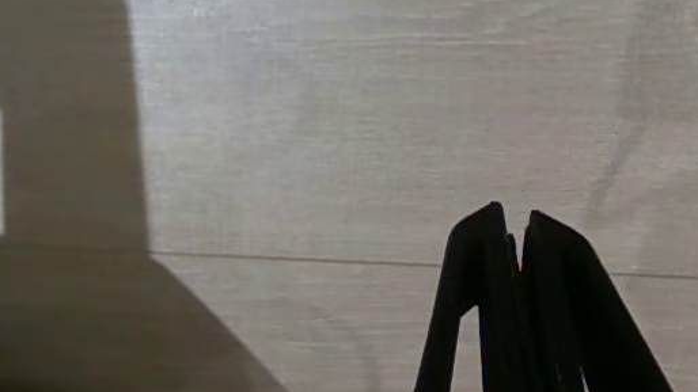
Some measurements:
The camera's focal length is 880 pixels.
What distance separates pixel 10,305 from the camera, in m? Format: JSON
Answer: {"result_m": 0.477}
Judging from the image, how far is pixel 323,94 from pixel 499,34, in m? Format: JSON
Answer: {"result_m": 0.087}
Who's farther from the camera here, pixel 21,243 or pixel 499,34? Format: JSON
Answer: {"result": "pixel 21,243"}
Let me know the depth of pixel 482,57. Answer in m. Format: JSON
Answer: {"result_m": 0.407}
